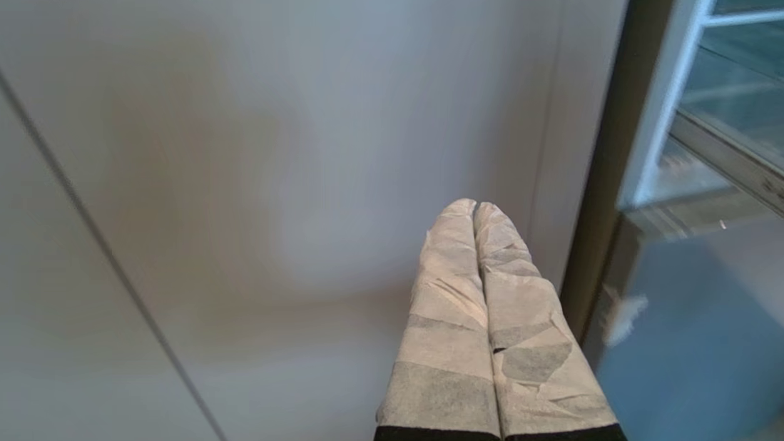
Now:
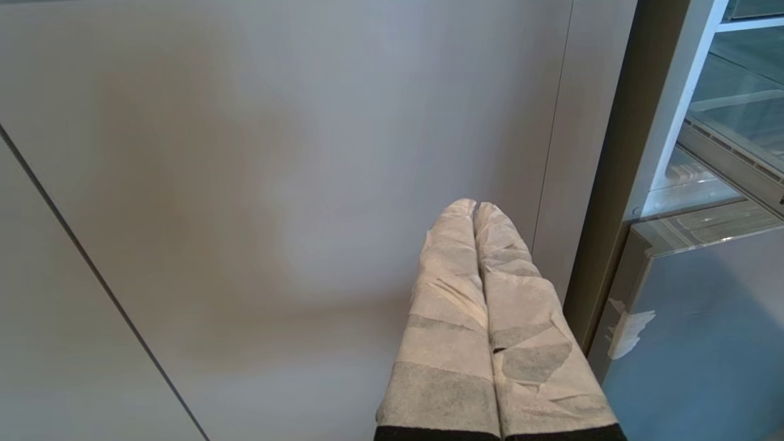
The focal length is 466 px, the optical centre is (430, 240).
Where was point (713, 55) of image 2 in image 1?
[704, 49]
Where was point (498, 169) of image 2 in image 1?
[494, 159]
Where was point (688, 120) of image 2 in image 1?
[678, 112]
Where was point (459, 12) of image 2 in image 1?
[455, 6]
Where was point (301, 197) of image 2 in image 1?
[304, 185]
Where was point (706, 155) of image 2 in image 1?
[696, 144]
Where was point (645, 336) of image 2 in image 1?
[640, 324]
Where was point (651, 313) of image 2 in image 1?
[643, 298]
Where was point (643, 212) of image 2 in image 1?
[635, 201]
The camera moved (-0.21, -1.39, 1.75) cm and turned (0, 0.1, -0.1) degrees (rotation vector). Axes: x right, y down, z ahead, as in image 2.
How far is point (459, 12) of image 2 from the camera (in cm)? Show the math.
Same point in image 1: (455, 6)
Lens distortion: small
Corrected for the turn = (455, 6) rotated by (0, -0.1, 0.1) degrees = (455, 6)
Shift in y = 6 − 12 = -6 px, too small to triangulate
Estimated depth ≈ 36.9 cm
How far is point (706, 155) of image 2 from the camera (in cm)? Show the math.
Same point in image 1: (696, 144)
Lens distortion: small
Corrected for the turn = (696, 144) rotated by (0, -0.1, 0.1) degrees = (695, 145)
Shift in x = 695 − 706 = -11 px
Pixels from centre = 695 − 430 = 265 px
Depth = (focal length × move right − pixels from centre × move ahead) / shift = (466 × (-0.21) − 265 × 1.75) / (-11) = (-97.86 − 463.75) / (-11) = -561.61 / (-11) = 51.1 cm
